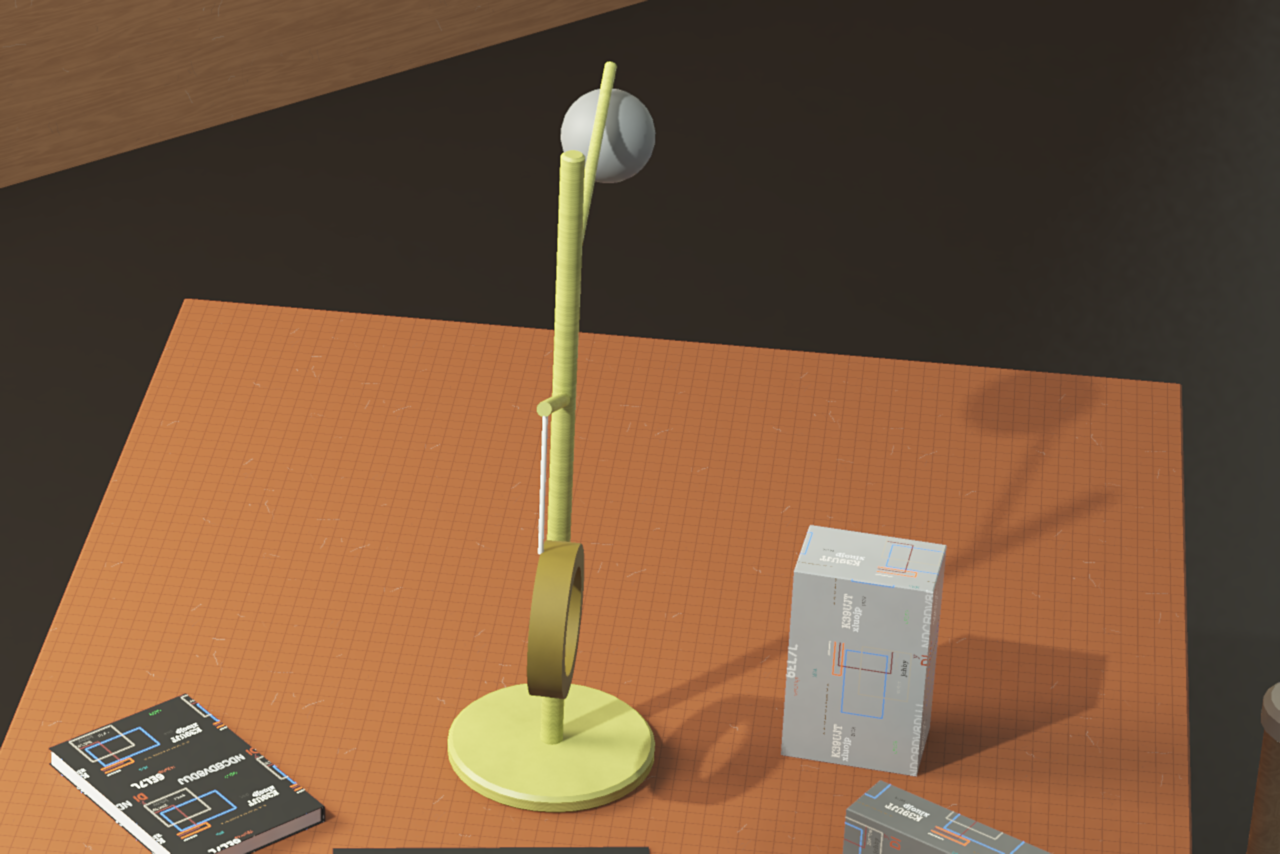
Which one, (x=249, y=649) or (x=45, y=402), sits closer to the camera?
(x=249, y=649)

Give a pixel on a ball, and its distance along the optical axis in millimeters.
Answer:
(618, 136), 2914 millimeters

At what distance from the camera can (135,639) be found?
123.00 inches

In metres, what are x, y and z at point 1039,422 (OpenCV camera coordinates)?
(0.332, -0.004, 3.458)

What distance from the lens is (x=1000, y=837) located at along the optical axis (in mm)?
2885

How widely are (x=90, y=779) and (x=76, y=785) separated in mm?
21

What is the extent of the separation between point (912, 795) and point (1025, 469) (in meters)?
0.533

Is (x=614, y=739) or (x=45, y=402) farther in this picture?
(x=45, y=402)

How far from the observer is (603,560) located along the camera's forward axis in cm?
324.6

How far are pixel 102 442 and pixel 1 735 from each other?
581mm

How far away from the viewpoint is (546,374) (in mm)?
3493

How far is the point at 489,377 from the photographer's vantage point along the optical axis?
3.485 meters

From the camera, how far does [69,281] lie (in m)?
5.018

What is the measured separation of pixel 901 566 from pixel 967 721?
0.177 m

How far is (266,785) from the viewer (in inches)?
115.97

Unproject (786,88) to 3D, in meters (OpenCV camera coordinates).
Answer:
(0.196, -0.452, 5.557)

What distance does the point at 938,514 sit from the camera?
332.6 cm
